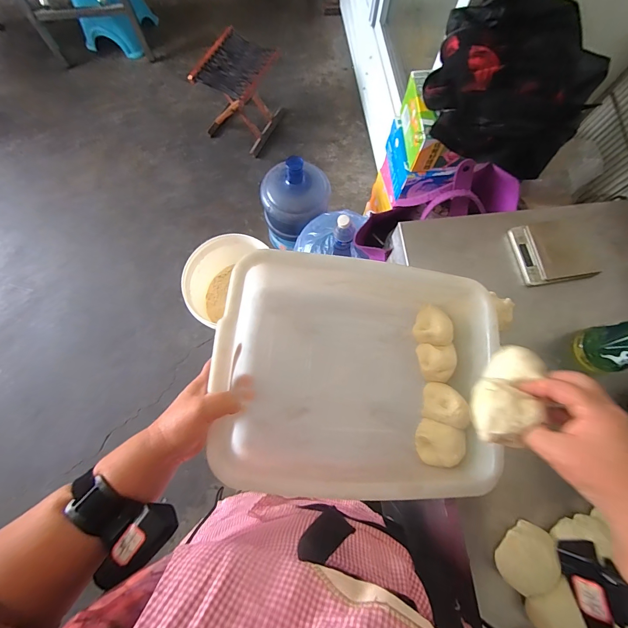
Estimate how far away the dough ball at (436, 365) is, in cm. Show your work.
Edge pixels: (418, 363), (457, 363)
Real span ≈ 5.5 cm
Span in pixels = 457 - 418 = 39 px
Focal length ≈ 330 px
Distance = focal length · real span / span in pixels = 330 · 5.5 / 39 = 46.5 cm
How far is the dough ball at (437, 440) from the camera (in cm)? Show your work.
Edge pixels: (414, 443), (466, 443)
Real span ≈ 6.9 cm
Span in pixels = 466 - 414 = 52 px
Distance = focal length · real span / span in pixels = 330 · 6.9 / 52 = 43.8 cm
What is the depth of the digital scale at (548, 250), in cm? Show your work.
Edge pixels: (517, 266), (595, 253)
Real span ≈ 13.1 cm
Span in pixels = √((595 - 517)² + (266 - 253)²) = 79 px
Distance = focal length · real span / span in pixels = 330 · 13.1 / 79 = 54.7 cm
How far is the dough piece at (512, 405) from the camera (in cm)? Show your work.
Edge pixels: (508, 345), (508, 446)
Real span ≈ 10.1 cm
Span in pixels = 446 - 345 = 101 px
Distance = focal length · real span / span in pixels = 330 · 10.1 / 101 = 33.0 cm
